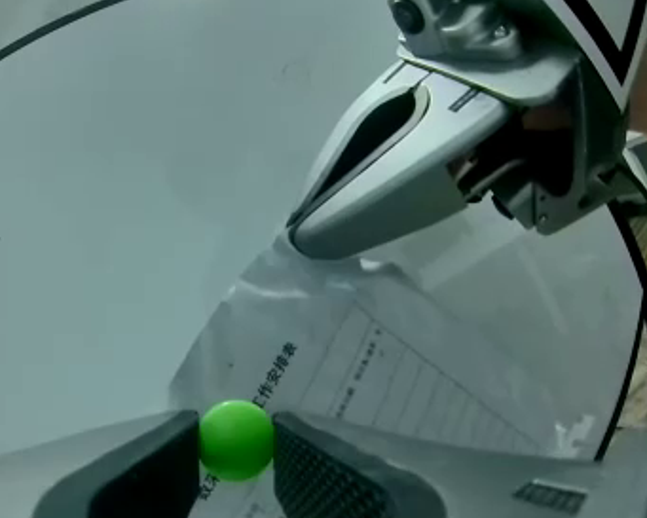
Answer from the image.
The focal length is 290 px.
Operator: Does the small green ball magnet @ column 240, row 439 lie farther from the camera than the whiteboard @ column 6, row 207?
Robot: no
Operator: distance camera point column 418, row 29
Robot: Estimated at 0.116 m.
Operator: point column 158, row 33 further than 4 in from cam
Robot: yes
